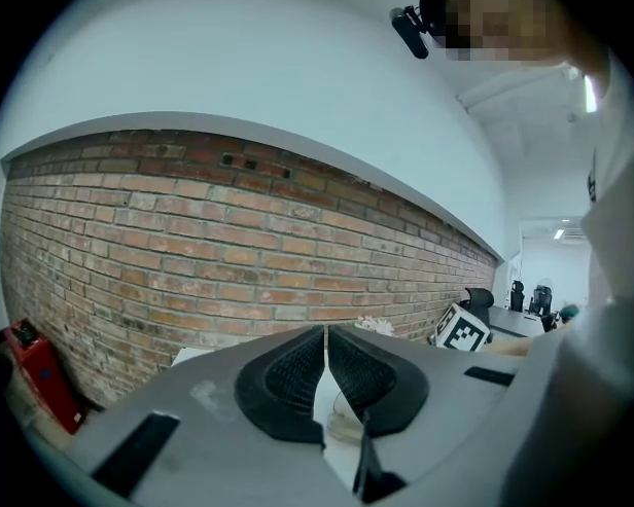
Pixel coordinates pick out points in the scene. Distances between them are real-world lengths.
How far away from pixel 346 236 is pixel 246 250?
0.346m

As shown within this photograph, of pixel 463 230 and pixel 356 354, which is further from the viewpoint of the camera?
pixel 463 230

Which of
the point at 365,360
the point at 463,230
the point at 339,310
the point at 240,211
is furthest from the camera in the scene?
the point at 463,230

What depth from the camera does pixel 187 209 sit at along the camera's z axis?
378mm

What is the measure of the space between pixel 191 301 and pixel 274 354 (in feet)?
1.641

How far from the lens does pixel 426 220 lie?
732 mm

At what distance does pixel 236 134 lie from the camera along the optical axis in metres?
0.348

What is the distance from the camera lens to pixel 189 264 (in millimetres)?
392

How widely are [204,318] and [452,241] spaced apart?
1384 mm

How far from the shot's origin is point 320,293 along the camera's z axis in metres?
0.542

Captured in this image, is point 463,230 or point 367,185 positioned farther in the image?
point 463,230

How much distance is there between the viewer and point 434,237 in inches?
30.23

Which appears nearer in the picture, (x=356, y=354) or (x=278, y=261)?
(x=356, y=354)

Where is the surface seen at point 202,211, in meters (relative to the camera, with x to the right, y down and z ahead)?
(-0.341, -0.124, 0.394)

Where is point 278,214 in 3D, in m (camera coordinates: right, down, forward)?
(-0.122, -0.124, 0.475)

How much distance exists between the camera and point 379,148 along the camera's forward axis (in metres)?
0.427

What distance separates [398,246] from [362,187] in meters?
0.314

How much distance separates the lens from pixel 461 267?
941 millimetres

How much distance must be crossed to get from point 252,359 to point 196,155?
1.907ft

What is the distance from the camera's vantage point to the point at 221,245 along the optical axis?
0.423 meters

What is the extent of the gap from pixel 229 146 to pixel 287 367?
0.581m

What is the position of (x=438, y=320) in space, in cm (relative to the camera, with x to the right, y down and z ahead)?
(84.0, 46.9, 86.0)

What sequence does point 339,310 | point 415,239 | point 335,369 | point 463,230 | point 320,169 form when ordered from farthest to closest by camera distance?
1. point 463,230
2. point 415,239
3. point 339,310
4. point 320,169
5. point 335,369
